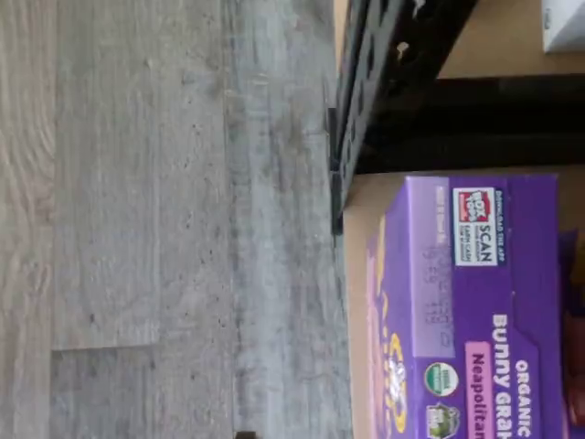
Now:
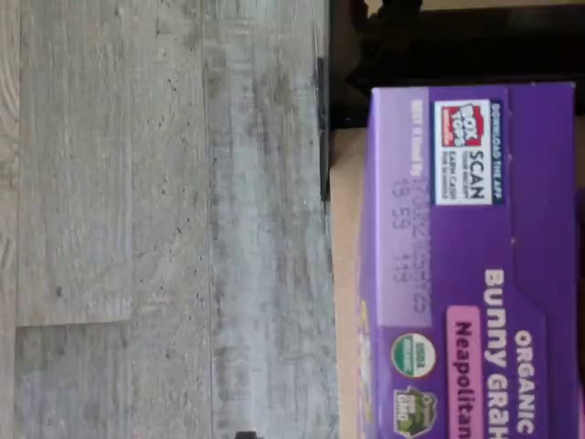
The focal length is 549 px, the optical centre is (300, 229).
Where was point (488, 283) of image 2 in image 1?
[495, 325]
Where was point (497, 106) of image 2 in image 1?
[500, 192]
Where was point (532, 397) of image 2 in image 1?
[529, 409]
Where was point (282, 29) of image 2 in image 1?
[296, 80]
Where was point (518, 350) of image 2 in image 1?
[518, 375]
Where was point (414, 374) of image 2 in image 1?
[442, 393]
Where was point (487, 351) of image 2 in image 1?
[496, 376]
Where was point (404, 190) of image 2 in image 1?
[431, 254]
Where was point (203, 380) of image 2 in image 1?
[225, 398]
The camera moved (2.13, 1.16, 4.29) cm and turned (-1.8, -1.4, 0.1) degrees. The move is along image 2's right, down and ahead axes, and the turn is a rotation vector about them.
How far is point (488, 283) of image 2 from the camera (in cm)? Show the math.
Match in image 1: (495, 325)
Lens distortion: small
With the camera's turn undone = (495, 325) rotated by (1.8, 1.4, -0.1) degrees = (509, 308)
Shift in y = 308 - 283 = 25 px
Pixels from centre = 308 - 229 = 79 px
Depth = (focal length × move down - pixels from centre × move ahead) / shift = (549 × 1.16 - 79 × 4.29) / 25 = (636.84 - 338.91) / 25 = 297.93 / 25 = 11.9 cm
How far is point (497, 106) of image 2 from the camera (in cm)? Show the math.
Match in image 1: (500, 192)
Lens distortion: small
With the camera's turn undone = (500, 192) rotated by (1.8, 1.4, -0.1) degrees = (516, 174)
Shift in y = 174 - 106 = 68 px
Pixels from centre = 174 - 229 = -55 px
Depth = (focal length × move down - pixels from centre × move ahead) / shift = (549 × 1.16 - (-55) × 4.29) / 68 = (636.84 - (-235.95)) / 68 = 872.79 / 68 = 12.8 cm
